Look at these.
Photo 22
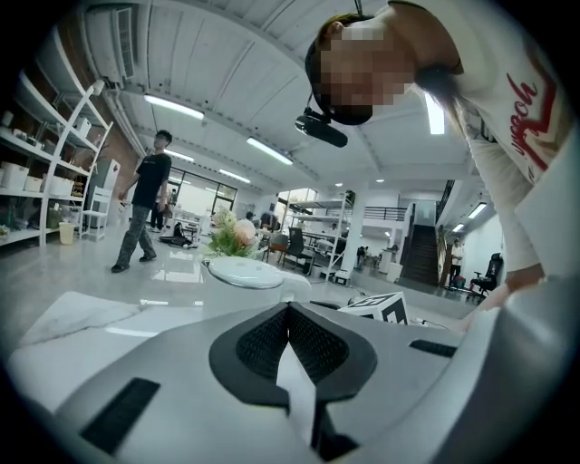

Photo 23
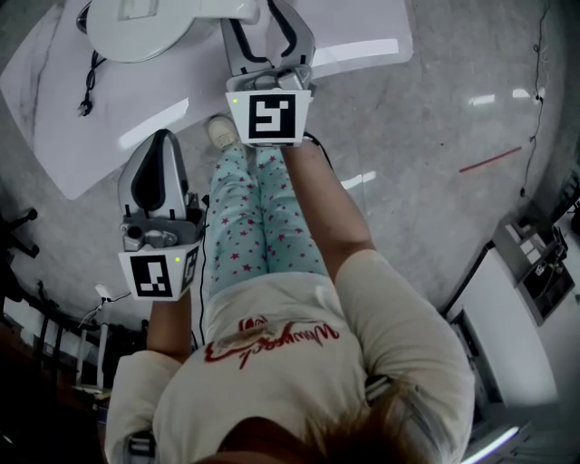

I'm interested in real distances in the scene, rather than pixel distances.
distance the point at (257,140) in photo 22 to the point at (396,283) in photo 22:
14.4 feet
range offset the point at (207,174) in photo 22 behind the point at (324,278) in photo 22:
5.9 feet
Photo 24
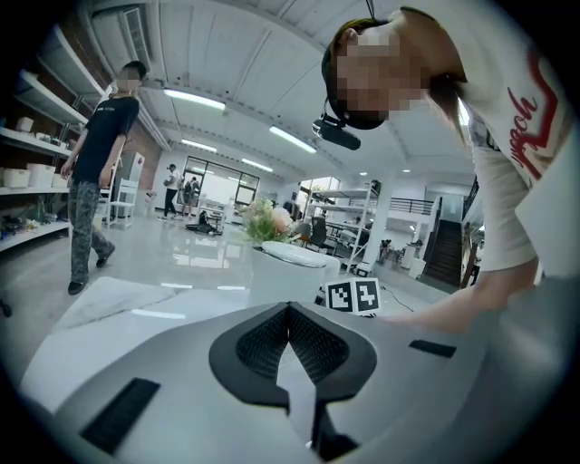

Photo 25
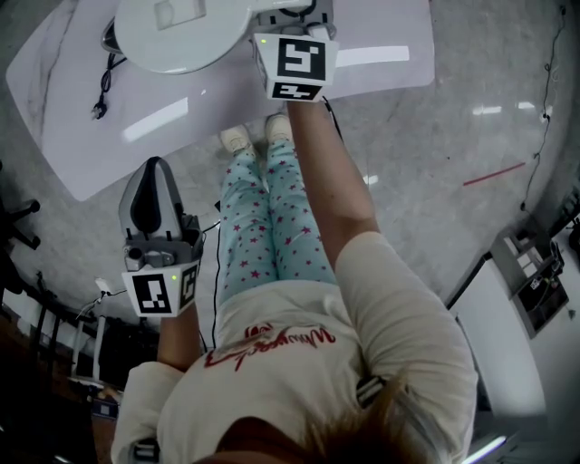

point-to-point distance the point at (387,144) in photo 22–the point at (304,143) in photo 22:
5.7 feet
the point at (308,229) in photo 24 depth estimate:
10.8 feet
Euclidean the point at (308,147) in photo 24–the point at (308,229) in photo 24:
6.6 feet
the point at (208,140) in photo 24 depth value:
11.9 feet
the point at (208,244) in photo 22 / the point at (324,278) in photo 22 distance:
10.4 feet
